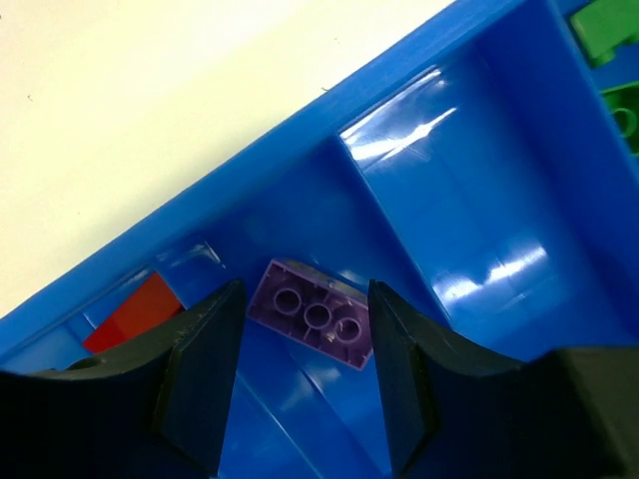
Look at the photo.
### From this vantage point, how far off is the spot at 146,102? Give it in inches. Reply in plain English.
In this image, the depth of the spot at 146,102 is roughly 7.5 in.

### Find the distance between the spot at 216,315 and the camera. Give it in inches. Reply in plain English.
The depth of the spot at 216,315 is 4.4 in.

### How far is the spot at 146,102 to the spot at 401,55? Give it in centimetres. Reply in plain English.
The estimated distance from the spot at 401,55 to the spot at 146,102 is 13.8 cm.

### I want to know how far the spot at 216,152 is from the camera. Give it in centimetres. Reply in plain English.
The range from the camera to the spot at 216,152 is 19.6 cm.

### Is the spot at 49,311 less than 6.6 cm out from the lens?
Nope

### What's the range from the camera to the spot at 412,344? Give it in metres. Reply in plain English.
The z-distance from the camera to the spot at 412,344 is 0.084 m.

